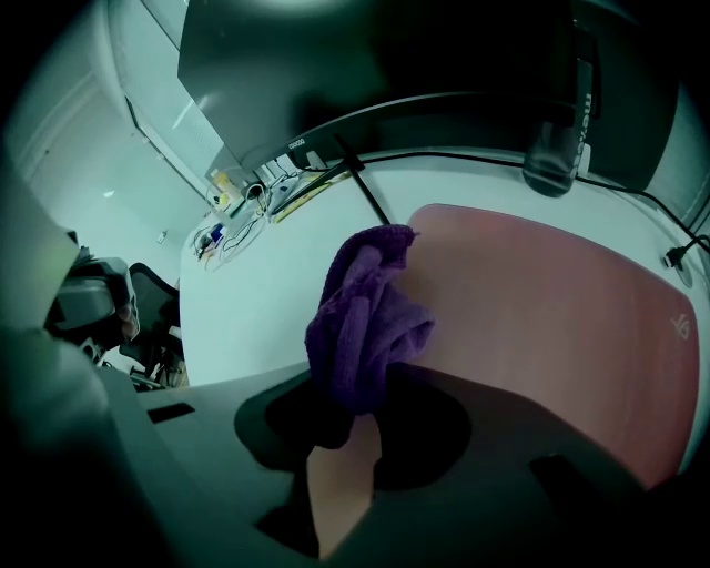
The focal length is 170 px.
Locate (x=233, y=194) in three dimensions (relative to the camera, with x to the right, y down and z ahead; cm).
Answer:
(-58.7, -42.3, 64.9)

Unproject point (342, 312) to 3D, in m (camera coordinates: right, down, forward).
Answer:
(-0.007, 0.015, 0.083)

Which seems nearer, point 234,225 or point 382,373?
point 382,373

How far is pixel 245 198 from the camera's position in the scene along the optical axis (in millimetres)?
440

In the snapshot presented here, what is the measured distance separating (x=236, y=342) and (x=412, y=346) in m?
0.23

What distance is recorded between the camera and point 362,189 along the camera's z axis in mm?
230

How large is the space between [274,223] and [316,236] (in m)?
0.17

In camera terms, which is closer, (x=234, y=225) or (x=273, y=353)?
(x=273, y=353)

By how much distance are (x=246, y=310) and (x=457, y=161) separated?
413 mm

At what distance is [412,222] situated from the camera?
0.18 metres

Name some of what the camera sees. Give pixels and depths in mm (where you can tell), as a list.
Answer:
- dark bottle (555, 121)
- bunched purple cloth (365, 323): 85 mm

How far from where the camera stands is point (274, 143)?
22.4 centimetres

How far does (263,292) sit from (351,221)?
16.5 cm

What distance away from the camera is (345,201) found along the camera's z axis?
266mm

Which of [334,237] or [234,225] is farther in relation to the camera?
[234,225]

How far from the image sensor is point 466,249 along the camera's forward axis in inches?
5.51

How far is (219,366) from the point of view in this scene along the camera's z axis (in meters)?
0.19

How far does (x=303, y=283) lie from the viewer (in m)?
0.20
